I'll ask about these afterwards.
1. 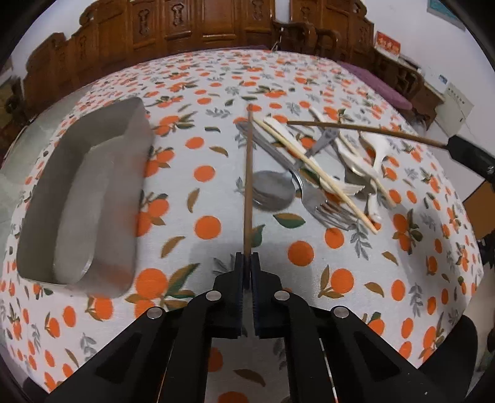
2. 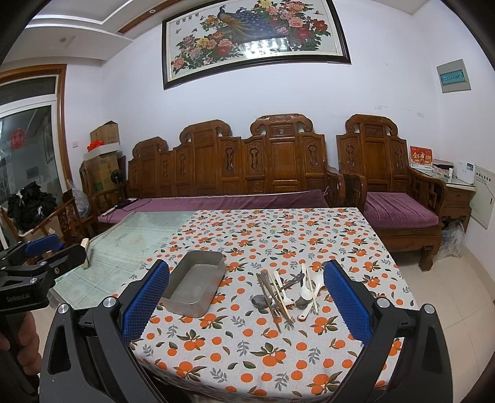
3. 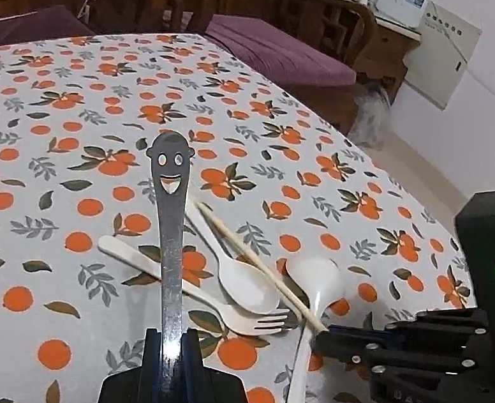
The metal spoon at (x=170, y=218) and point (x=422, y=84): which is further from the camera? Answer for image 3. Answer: Point (x=422, y=84).
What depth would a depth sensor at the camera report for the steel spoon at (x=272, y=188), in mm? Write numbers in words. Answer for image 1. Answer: One hundred sixty-nine millimetres.
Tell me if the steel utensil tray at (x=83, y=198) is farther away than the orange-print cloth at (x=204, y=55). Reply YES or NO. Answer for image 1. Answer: NO.
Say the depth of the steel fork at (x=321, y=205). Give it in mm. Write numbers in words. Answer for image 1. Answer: One hundred sixty-five millimetres.
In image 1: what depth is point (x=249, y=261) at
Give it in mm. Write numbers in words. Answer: One hundred twenty-six millimetres.
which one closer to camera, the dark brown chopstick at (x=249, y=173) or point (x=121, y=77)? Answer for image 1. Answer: The dark brown chopstick at (x=249, y=173).
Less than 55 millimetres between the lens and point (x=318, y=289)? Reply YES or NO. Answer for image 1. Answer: NO.
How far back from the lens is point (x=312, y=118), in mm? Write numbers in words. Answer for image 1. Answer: Two hundred forty millimetres.
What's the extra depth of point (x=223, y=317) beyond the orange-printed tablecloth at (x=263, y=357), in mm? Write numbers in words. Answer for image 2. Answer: One hundred three millimetres.
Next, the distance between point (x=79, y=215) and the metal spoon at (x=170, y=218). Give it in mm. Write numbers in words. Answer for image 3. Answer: One hundred ninety-two millimetres.
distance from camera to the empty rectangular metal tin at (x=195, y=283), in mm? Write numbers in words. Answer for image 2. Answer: Four hundred ninety-five millimetres.
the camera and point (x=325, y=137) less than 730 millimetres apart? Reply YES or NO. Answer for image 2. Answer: NO.
